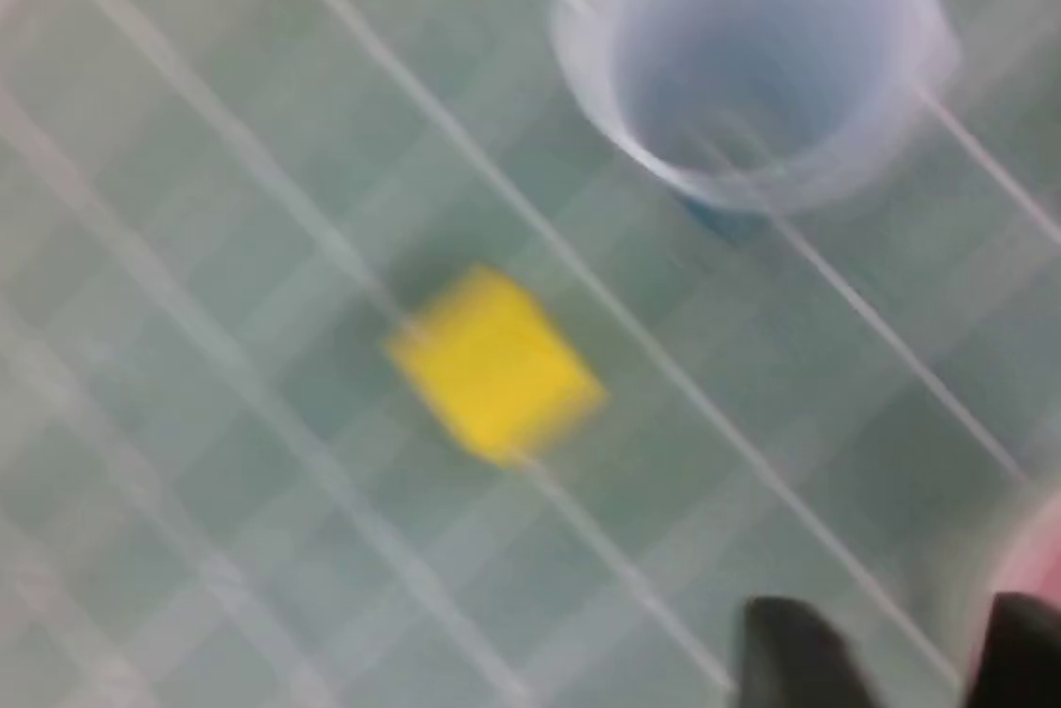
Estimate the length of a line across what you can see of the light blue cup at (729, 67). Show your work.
Actual size: about 11.7 cm
Endpoints: (564, 67), (953, 67)
Apparent size = 953 - 564 = 389 px
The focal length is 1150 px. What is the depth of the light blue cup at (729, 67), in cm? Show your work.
Distance from the camera = focal length * actual size / apparent size = 1150 * 11.7 / 389 = 34.6 cm
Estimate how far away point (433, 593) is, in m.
0.378
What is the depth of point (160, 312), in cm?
40.2
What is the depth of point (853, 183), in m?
0.356
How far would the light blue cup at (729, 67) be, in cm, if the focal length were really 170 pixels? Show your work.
Distance from the camera = focal length * actual size / apparent size = 170 * 11.7 / 389 = 5.1 cm
